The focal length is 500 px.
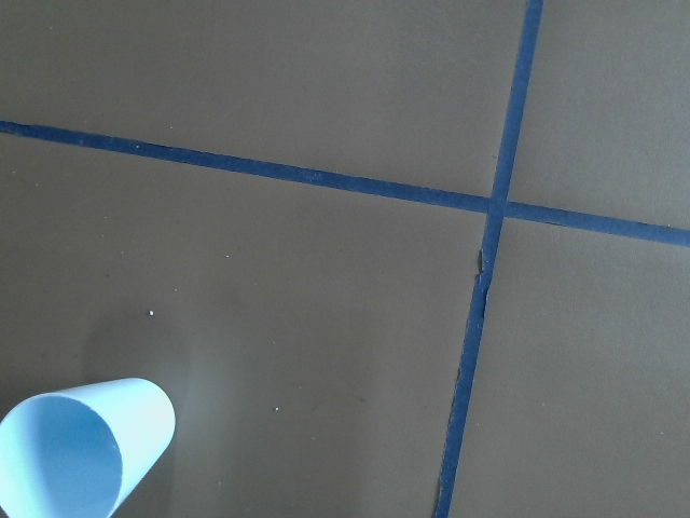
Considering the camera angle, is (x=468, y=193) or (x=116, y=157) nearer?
(x=468, y=193)

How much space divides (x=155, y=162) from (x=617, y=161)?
0.303 meters

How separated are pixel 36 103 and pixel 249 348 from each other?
231 mm

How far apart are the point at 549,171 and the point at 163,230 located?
0.259m

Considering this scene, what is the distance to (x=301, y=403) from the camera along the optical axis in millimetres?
332

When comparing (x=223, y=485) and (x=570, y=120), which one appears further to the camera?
(x=223, y=485)

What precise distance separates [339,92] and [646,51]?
0.641ft

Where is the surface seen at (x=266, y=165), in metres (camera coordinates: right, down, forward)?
(-0.054, -0.062, 0.336)

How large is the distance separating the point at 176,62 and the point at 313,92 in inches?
3.87

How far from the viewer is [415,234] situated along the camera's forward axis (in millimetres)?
325

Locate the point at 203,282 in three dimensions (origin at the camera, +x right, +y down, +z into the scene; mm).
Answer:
(-97, 17, 340)

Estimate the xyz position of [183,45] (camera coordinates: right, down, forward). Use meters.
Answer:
(-0.112, -0.145, 0.342)

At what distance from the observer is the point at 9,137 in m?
0.354

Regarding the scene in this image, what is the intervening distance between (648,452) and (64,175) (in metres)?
0.429

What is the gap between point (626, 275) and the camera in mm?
312

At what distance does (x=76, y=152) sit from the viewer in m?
0.349

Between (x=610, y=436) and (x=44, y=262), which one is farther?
(x=44, y=262)

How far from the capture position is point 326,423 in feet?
1.084

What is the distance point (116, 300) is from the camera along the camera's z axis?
1.133ft

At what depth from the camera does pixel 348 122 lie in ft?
1.084

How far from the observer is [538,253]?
12.51 inches
